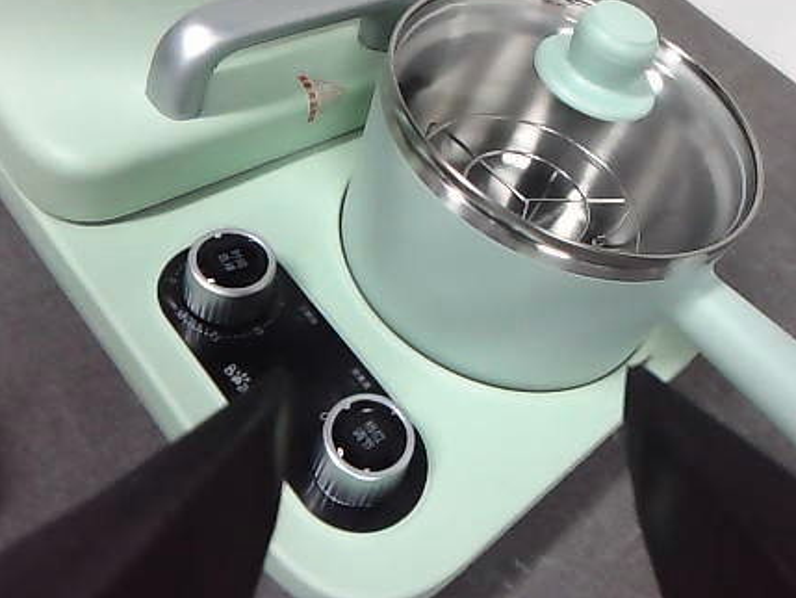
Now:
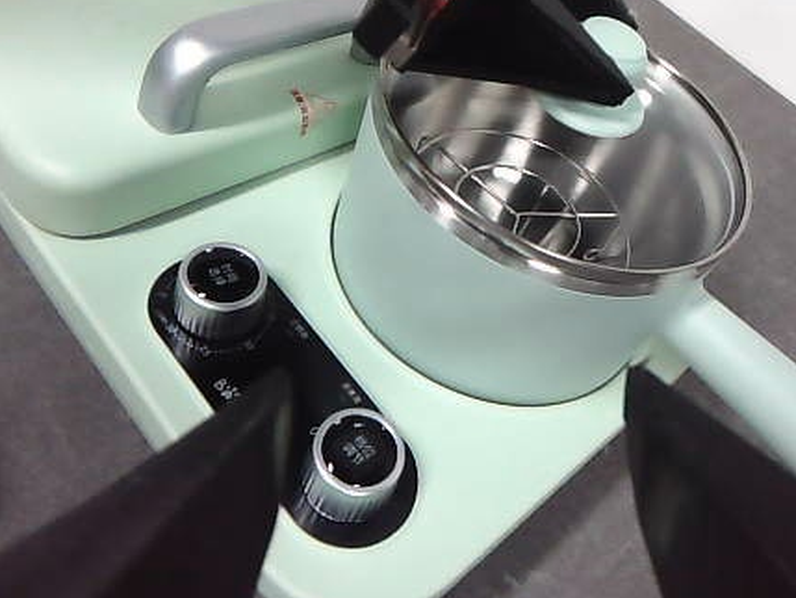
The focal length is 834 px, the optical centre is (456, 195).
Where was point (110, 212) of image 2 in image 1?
[119, 198]
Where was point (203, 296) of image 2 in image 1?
[212, 281]
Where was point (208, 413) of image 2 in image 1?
[219, 400]
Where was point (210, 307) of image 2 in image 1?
[220, 292]
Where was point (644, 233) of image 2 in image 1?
[654, 218]
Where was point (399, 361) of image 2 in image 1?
[409, 347]
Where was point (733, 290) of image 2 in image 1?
[744, 276]
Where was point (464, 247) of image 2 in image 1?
[474, 233]
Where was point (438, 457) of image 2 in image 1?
[448, 442]
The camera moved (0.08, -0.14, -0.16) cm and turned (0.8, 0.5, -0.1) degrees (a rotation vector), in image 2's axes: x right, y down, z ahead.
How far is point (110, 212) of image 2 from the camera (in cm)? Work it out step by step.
Same point in image 1: (119, 198)
Lens distortion: small
Corrected for the turn = (119, 198) rotated by (-0.8, -0.5, 0.1) degrees = (110, 209)
Parallax in y = 209 - 212 = -3 px, too small to triangulate
Depth by eye ≈ 32.7 cm
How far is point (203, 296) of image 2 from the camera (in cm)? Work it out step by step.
Same point in image 1: (212, 281)
Lens distortion: small
Corrected for the turn = (212, 281) rotated by (-0.8, -0.5, 0.1) degrees = (204, 293)
Parallax in y = 293 - 296 = -3 px, too small to triangulate
Depth by eye ≈ 30.8 cm
